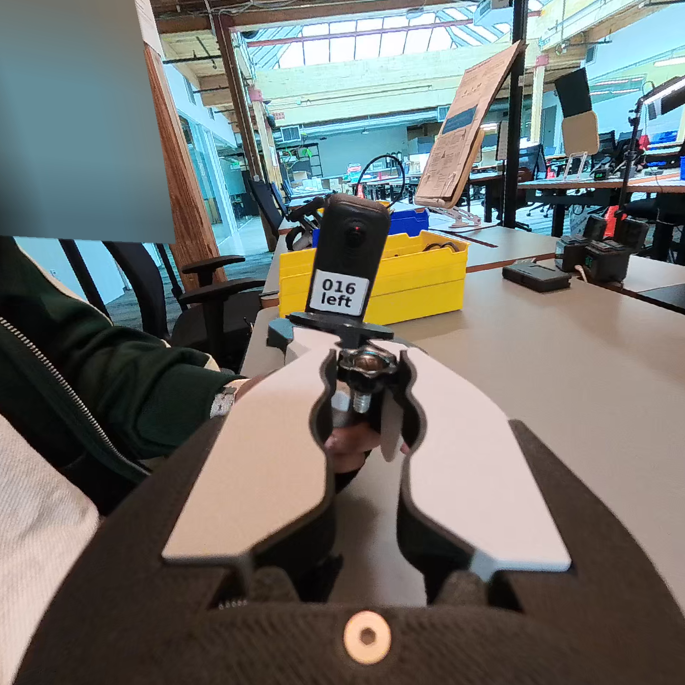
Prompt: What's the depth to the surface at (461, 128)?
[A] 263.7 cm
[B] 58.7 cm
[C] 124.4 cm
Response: C

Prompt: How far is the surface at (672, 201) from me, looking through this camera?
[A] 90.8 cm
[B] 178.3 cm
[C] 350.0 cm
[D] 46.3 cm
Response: B

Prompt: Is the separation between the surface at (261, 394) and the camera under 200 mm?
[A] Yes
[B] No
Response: A

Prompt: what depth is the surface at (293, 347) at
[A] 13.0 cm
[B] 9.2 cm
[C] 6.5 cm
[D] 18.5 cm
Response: D

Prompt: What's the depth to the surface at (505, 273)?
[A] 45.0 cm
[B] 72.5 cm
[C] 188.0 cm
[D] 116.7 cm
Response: B

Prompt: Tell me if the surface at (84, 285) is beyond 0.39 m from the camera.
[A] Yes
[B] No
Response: A

